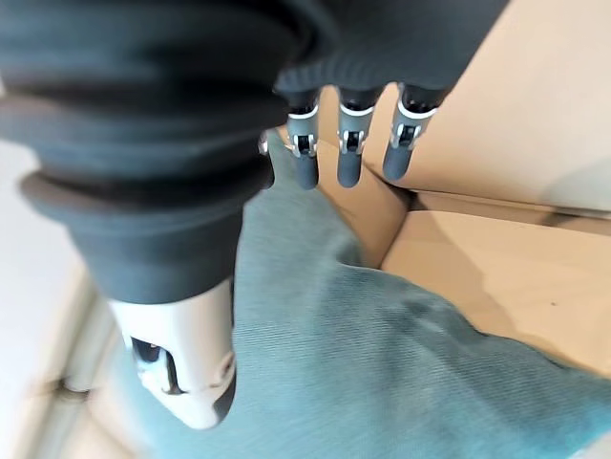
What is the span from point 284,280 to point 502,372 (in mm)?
155

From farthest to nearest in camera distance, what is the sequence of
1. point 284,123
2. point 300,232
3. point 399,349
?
point 300,232, point 399,349, point 284,123

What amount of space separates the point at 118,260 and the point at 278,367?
190 mm

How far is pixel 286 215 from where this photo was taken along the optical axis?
0.942 feet

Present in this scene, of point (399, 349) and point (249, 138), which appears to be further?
point (399, 349)

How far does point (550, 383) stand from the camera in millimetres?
173

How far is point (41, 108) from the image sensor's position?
0.044 m

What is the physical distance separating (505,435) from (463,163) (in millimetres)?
210

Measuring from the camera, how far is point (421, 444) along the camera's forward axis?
6.88 inches

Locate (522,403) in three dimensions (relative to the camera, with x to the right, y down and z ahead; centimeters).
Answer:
(13.2, 9.1, 17.1)

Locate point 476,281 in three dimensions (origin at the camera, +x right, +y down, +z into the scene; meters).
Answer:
(0.161, 0.033, 0.262)

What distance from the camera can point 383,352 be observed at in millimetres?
208

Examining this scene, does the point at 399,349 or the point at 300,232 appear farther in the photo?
the point at 300,232

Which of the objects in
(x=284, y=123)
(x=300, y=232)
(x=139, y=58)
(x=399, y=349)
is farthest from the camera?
(x=300, y=232)

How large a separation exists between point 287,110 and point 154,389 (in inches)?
2.50

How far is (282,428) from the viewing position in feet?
0.685

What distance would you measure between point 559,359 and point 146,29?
0.840 ft

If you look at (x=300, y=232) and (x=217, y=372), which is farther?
(x=300, y=232)

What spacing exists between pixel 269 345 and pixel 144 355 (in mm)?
175

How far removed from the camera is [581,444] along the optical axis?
15.7 cm

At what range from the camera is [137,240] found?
48 mm

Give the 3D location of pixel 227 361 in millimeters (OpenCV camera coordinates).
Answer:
(-15, 28, 71)

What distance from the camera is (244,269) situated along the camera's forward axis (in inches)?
9.94
